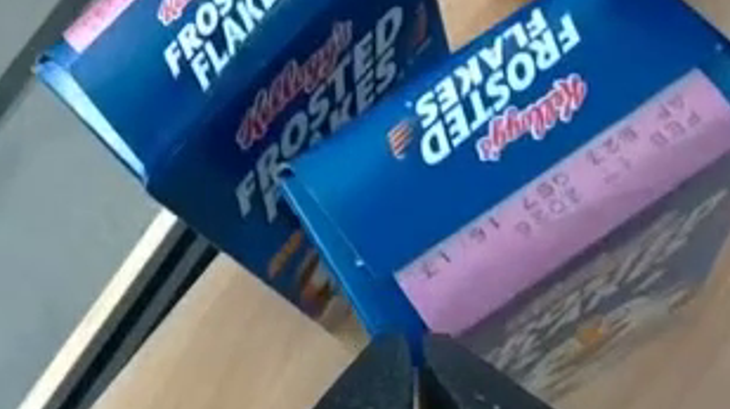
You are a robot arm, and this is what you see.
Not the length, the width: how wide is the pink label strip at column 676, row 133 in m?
around 0.012 metres
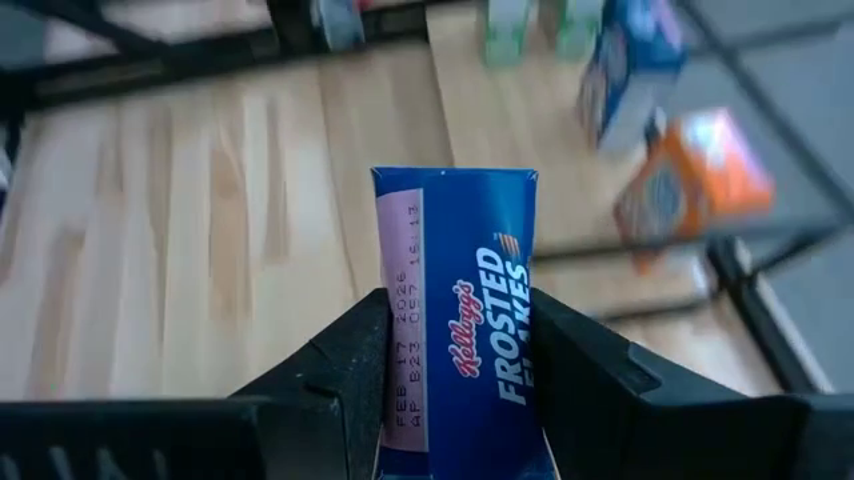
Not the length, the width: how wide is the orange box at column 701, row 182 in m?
around 0.075 metres
